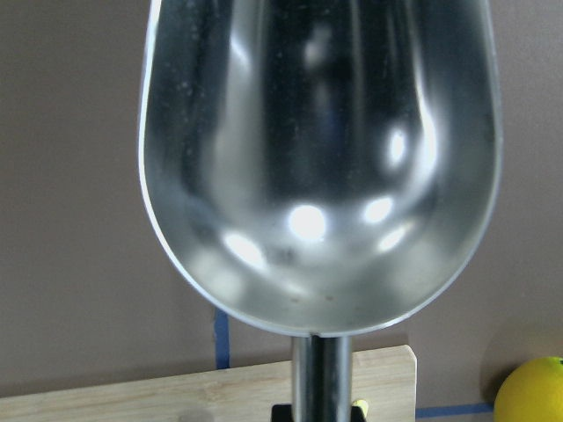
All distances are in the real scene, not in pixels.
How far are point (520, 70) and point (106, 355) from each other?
32.7 centimetres

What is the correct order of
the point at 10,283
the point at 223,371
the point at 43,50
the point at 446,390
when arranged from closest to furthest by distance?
the point at 43,50
the point at 10,283
the point at 223,371
the point at 446,390

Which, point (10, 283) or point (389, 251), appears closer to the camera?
point (389, 251)

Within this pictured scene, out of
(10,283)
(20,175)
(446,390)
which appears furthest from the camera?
(446,390)

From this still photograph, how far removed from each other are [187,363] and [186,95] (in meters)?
0.220

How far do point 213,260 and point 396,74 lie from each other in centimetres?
9.5

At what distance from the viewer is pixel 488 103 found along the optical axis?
15.3 centimetres

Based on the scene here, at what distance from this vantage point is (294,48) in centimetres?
14.9

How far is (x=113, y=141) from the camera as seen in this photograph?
23.5 cm

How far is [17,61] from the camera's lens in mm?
216

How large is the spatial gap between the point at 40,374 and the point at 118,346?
59 mm

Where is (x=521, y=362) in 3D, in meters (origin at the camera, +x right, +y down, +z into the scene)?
(0.190, 0.122, 0.323)

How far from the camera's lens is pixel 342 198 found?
155 millimetres

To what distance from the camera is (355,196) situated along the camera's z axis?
155 millimetres

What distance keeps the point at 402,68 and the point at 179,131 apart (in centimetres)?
8.4

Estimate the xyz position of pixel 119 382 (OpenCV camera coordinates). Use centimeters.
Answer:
(-11.8, 12.5, 29.3)

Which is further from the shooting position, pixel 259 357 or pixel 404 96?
pixel 259 357

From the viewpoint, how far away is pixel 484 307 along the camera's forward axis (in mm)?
301

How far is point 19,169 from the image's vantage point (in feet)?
0.772

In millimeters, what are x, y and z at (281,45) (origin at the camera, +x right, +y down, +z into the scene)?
(-1, -60, 148)

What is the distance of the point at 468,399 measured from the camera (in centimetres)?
33.1

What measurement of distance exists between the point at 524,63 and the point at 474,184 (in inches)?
5.65

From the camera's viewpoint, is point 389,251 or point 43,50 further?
point 43,50
